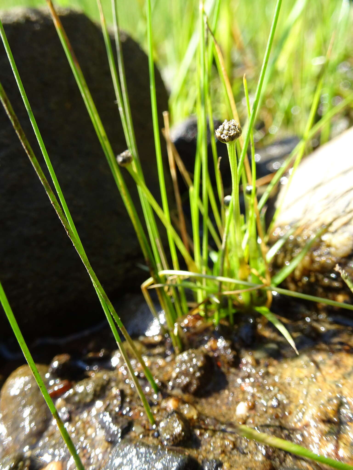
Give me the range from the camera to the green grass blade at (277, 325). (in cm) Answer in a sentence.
The green grass blade at (277, 325) lies at roughly 9.5cm from the camera.

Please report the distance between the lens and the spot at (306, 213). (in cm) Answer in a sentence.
The range from the camera to the spot at (306, 213) is 11.7cm.

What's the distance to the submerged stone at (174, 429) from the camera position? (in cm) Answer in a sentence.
The range from the camera to the submerged stone at (174, 429) is 8.5cm.

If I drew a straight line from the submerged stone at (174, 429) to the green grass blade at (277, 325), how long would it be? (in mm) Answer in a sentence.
A straight line from the submerged stone at (174, 429) to the green grass blade at (277, 325) would be 35mm long.

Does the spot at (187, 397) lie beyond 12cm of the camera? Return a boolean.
False

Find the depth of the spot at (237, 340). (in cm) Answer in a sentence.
Looking through the camera, the spot at (237, 340) is about 10.4cm away.

